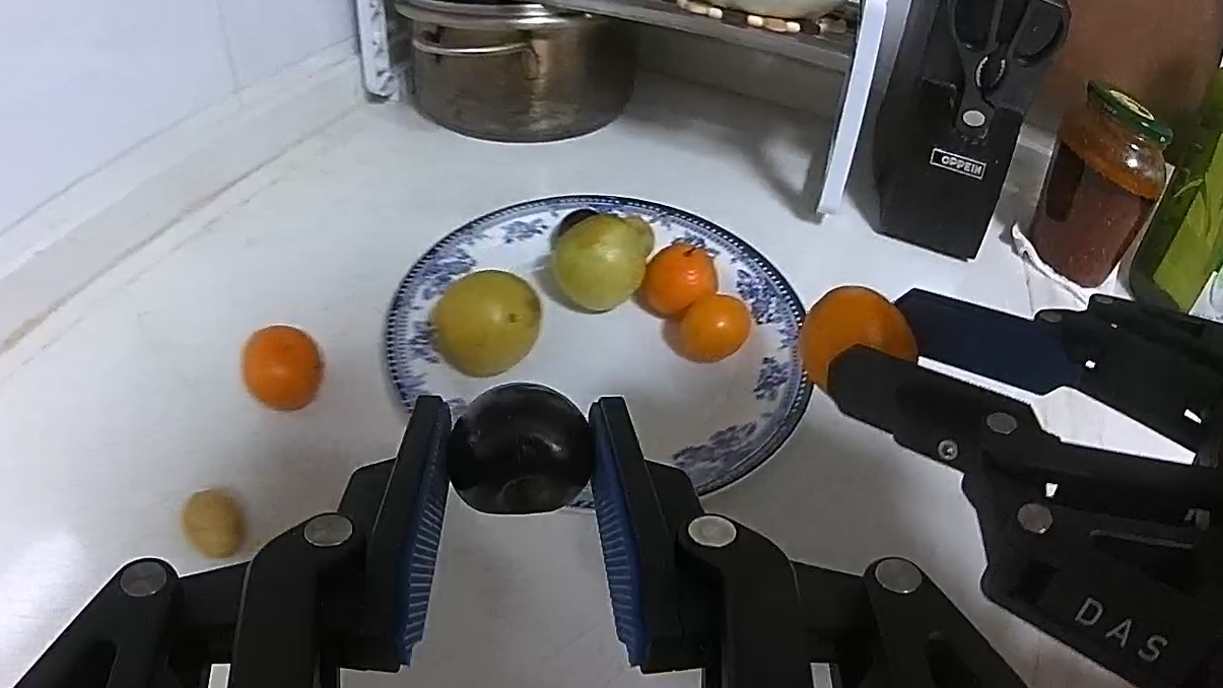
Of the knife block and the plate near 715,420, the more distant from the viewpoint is the knife block.
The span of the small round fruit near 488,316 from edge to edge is 2.0 in.
